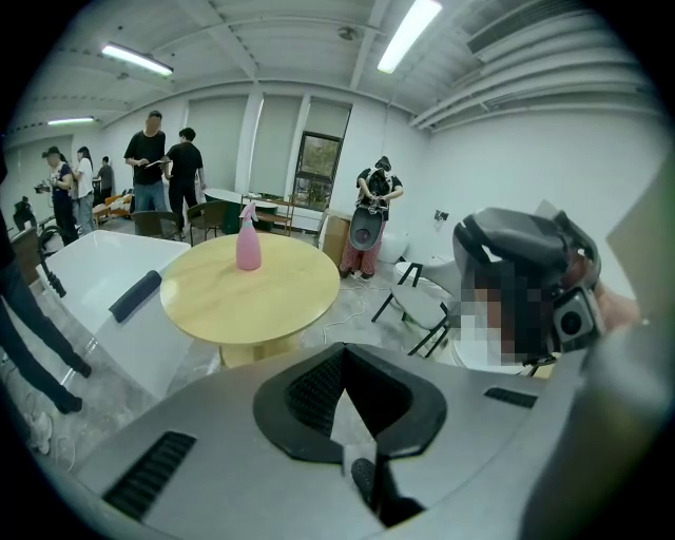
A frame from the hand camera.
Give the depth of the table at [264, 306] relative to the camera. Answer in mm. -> around 345 mm
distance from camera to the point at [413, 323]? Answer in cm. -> around 141.1 cm
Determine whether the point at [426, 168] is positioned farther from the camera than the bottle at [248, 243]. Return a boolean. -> true
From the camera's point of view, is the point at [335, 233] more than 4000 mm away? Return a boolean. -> false
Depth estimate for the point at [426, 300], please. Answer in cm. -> around 103.6 cm
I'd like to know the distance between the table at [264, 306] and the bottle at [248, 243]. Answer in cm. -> around 19.1 cm
